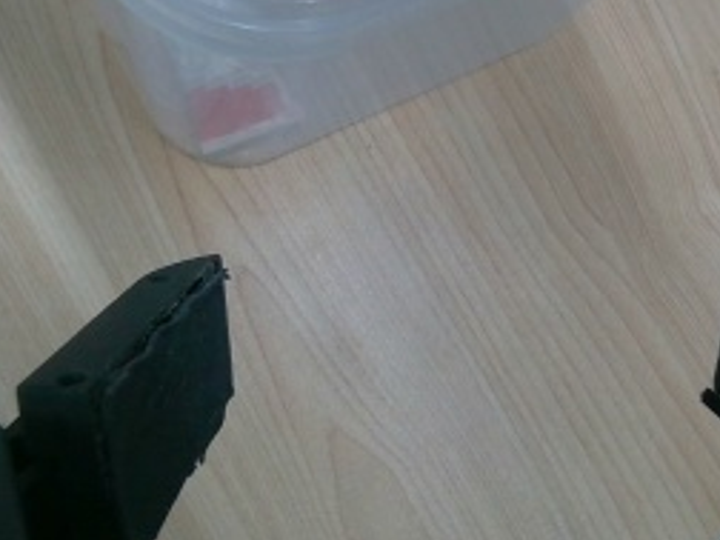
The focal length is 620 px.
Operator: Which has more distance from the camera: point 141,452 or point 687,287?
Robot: Point 687,287
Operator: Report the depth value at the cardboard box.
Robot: No cardboard box in this image
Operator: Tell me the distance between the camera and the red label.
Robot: Approx. 19.6 cm
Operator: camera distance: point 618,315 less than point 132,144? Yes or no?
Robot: No
